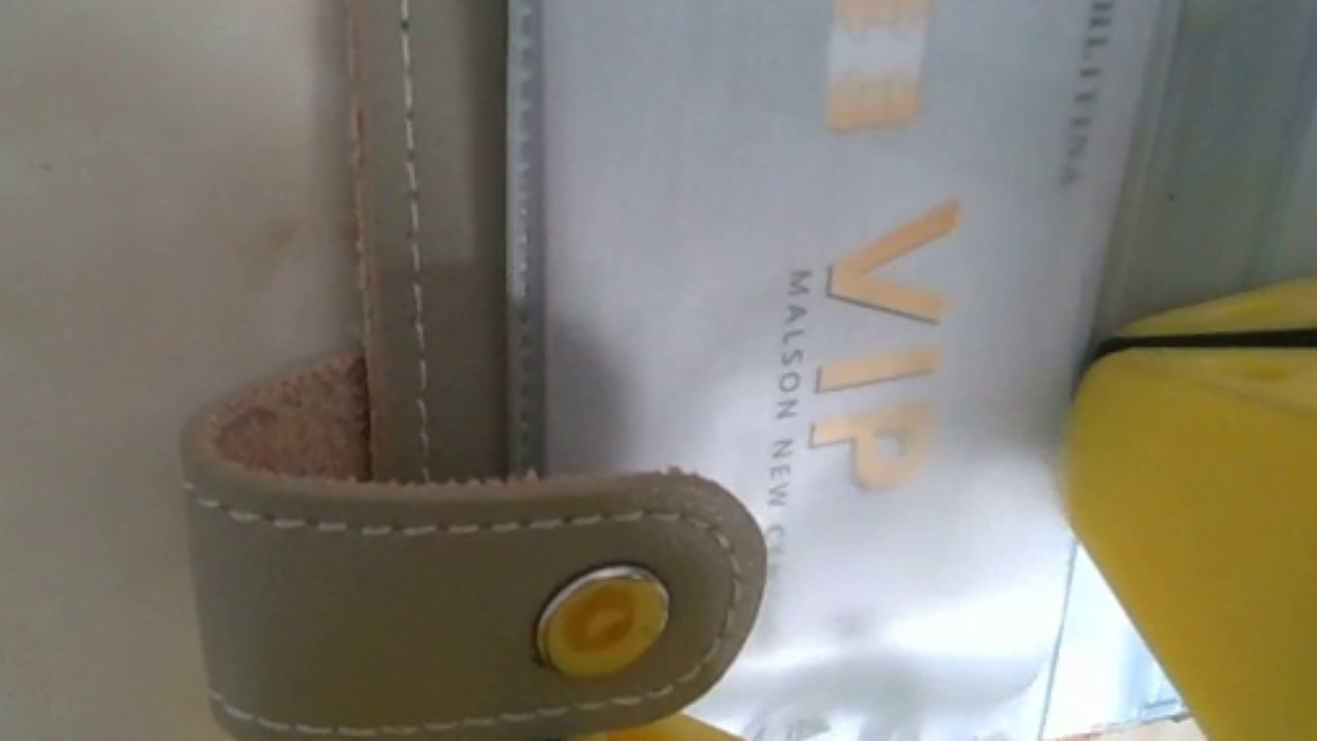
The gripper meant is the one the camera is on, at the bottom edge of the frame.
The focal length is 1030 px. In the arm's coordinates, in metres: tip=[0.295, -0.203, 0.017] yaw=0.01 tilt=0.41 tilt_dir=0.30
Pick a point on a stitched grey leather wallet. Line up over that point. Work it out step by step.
Stitched grey leather wallet: pixel (429, 116)
Going straight down, the gripper lands at: (528, 699)
Error right in the image ≈ -0.009 m
Error up in the image ≈ 0.056 m
Image right, in the arm's axes = (cos(yaw), sin(yaw)) = (cos(0.01), sin(0.01)) = (1.000, 0.010)
Image up, in the arm's axes = (-sin(yaw), cos(yaw)) = (-0.010, 1.000)
Move = error right · image right + error up · image up = -0.009 · (1.000, 0.010) + 0.056 · (-0.010, 1.000) = (-0.010, 0.056) m
Target = tip + move = (0.295, -0.203) + (-0.010, 0.056) = (0.285, -0.147) m
Length of the move = √((-0.010)² + 0.056²) = 0.057 m
Lined up already (within 0.02 m)? 0.057 ≥ 0.02, so no
